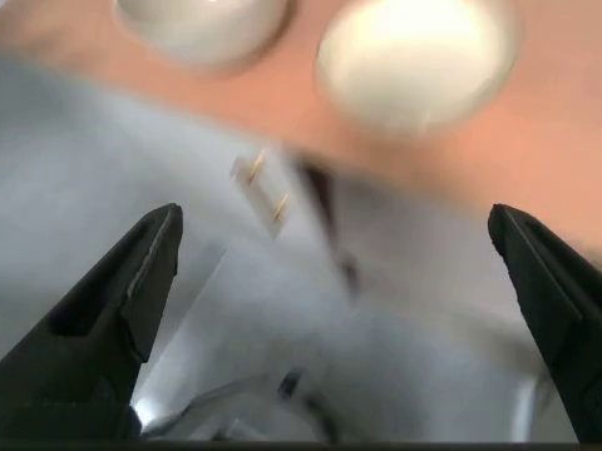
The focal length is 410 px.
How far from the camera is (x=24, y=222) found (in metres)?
0.641

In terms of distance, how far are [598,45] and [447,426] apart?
79.9 centimetres

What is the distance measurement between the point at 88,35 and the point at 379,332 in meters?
0.825

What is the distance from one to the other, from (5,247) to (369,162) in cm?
60.7

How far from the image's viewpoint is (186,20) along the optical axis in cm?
37.8

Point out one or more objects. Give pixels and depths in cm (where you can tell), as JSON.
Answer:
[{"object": "bowl", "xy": [203, 19]}, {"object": "dish", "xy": [418, 57], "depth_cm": 33.3}]

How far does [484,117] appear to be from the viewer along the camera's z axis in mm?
303

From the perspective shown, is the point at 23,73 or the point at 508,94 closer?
the point at 508,94

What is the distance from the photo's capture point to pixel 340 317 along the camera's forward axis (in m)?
1.026

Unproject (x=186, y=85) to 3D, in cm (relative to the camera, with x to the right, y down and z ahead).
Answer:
(-10.8, -13.3, 39.0)

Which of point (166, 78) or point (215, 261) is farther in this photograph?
point (215, 261)

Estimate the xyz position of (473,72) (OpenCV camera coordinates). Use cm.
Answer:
(13.3, -11.8, 31.1)

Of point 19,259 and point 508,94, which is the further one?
point 19,259

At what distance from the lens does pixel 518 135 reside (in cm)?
28.9

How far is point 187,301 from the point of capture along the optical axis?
1123 mm

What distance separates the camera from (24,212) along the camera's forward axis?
635mm

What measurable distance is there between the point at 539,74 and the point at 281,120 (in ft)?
0.677

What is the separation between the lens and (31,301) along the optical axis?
0.705m
